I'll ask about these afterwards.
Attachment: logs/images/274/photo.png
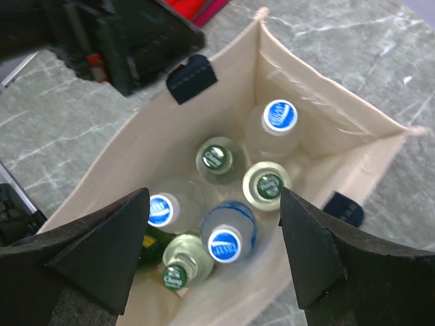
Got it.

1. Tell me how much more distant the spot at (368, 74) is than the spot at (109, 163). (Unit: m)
0.218 m.
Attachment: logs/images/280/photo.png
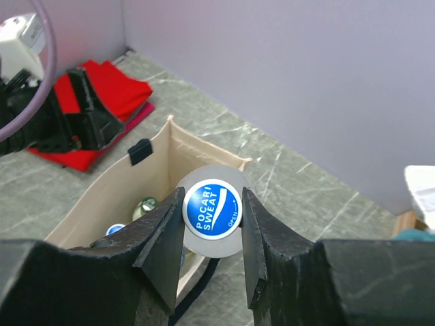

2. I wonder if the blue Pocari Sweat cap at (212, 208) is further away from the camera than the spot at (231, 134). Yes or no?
No.
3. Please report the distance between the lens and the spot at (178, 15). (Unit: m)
I'd say 0.668 m.
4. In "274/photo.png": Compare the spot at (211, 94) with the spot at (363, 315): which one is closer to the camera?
That's the spot at (363, 315).
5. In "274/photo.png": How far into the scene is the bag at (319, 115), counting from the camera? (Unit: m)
I'd say 0.226 m.
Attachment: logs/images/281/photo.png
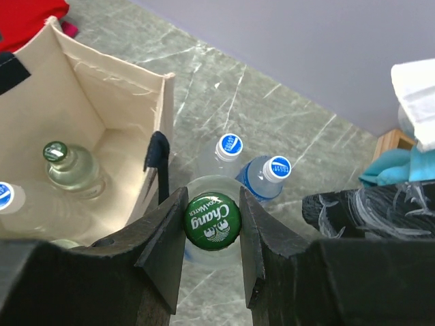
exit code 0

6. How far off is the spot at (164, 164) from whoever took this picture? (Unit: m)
The depth is 0.275 m.
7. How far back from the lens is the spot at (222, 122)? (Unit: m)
0.567 m.
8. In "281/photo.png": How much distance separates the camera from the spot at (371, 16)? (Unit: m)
Looks like 0.421 m.
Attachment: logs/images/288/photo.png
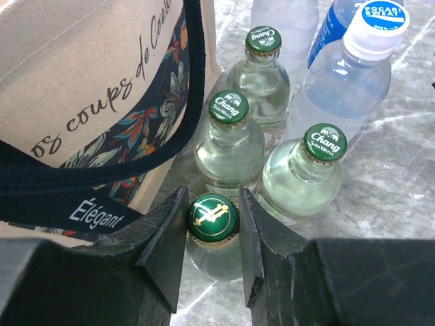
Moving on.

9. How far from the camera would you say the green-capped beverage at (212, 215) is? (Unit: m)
I'd estimate 0.132 m.
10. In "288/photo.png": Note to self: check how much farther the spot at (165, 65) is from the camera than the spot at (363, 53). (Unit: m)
Depth difference is 0.059 m.
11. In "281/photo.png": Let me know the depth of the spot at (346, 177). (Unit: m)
0.579 m from the camera.
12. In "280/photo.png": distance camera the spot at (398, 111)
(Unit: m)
The spot at (398, 111) sits about 0.524 m away.
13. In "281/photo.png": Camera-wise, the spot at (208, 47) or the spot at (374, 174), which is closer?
The spot at (374, 174) is in front.
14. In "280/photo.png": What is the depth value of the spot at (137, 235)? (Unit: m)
Roughly 0.082 m from the viewpoint.
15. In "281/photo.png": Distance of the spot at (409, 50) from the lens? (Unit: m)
Its depth is about 0.437 m.
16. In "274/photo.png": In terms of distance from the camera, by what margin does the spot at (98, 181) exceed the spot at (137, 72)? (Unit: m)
Depth difference is 0.045 m.
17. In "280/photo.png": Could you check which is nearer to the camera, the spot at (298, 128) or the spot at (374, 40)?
The spot at (374, 40) is closer to the camera.
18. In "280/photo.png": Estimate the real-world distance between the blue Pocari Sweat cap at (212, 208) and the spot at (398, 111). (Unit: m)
The distance is about 0.553 m.
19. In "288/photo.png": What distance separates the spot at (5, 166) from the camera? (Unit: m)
Its depth is about 0.118 m.
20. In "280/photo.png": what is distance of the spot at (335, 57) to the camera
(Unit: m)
About 0.522 m from the camera.
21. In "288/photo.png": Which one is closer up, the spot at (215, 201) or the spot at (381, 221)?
The spot at (215, 201) is closest.
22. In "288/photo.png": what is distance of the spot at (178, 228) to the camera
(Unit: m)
Its depth is about 0.118 m.
